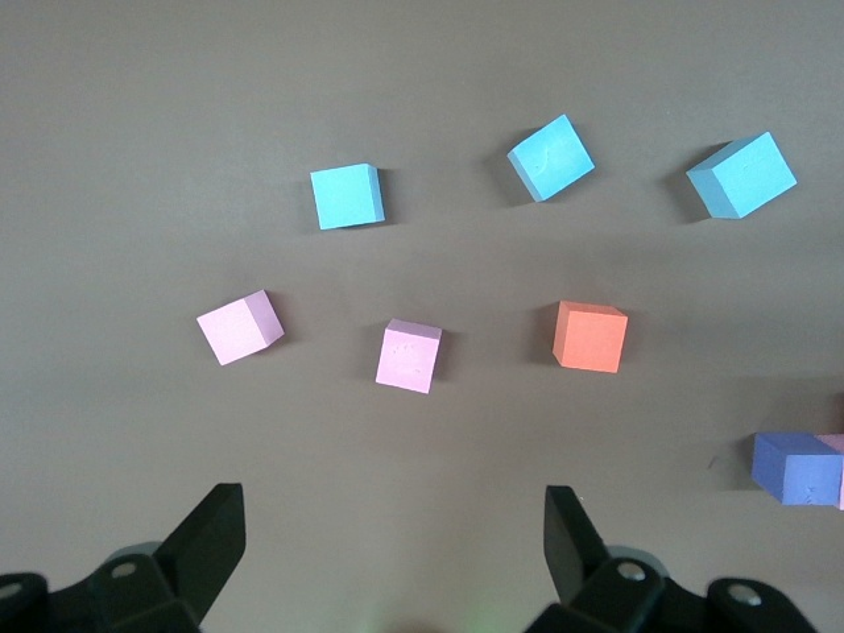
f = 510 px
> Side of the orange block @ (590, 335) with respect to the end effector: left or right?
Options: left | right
right
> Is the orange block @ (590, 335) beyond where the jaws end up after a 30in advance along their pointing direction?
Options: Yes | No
No
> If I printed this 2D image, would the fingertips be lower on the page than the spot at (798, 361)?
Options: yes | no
yes
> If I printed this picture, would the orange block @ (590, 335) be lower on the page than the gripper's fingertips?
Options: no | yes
no
